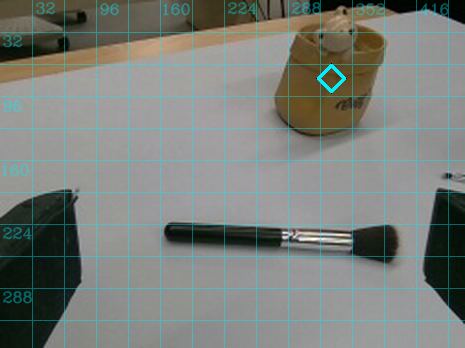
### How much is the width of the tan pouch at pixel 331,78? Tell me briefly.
The tan pouch at pixel 331,78: about 7.3 cm.

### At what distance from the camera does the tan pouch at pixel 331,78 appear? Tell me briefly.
Somewhere near 32.0 cm.

